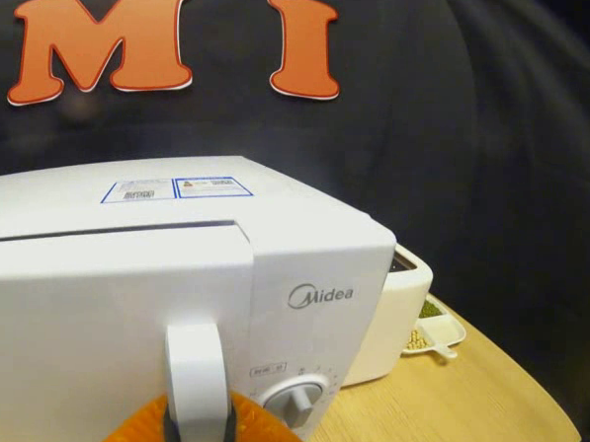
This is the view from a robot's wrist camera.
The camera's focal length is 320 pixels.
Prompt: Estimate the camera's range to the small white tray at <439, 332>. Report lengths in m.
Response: 0.394m

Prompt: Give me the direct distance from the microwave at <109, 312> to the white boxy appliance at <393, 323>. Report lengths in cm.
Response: 24.9cm

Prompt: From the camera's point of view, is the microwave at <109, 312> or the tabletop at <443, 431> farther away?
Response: the tabletop

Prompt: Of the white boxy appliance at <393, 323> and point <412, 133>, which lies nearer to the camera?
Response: the white boxy appliance at <393, 323>

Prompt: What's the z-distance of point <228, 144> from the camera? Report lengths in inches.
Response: 22.7in

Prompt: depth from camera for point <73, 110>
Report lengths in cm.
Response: 45.0cm

